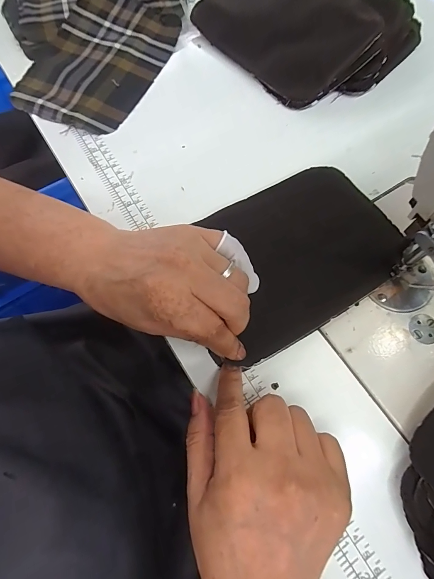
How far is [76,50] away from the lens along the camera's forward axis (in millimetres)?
374

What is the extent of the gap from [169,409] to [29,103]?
1.184 ft

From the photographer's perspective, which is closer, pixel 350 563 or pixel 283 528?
pixel 283 528

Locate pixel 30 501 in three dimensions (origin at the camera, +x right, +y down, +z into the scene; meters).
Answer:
(-0.109, 0.124, 0.190)

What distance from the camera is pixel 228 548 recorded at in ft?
0.544

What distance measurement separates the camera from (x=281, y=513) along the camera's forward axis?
0.529 ft

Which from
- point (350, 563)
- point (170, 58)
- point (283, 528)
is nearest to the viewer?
point (283, 528)

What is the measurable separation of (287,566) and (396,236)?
0.840ft

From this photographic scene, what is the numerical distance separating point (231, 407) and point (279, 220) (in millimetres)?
166

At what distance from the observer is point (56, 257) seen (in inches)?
8.43

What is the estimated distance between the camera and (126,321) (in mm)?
219

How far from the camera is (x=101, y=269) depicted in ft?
0.686

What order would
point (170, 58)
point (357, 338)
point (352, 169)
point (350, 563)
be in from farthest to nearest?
point (170, 58) > point (352, 169) > point (357, 338) > point (350, 563)

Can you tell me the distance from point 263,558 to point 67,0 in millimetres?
573

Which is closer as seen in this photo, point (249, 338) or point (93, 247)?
point (93, 247)

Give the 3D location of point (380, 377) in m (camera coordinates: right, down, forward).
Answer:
(0.126, 0.067, 0.243)

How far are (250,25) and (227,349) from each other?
36.5 centimetres

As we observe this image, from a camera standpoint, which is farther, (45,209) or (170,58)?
(170,58)

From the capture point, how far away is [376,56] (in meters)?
0.341

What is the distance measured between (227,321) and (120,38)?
37.7cm

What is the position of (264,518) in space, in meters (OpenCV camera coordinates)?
(0.024, 0.116, 0.161)

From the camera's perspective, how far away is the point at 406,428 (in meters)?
0.228

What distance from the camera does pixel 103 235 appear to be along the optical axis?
0.731ft
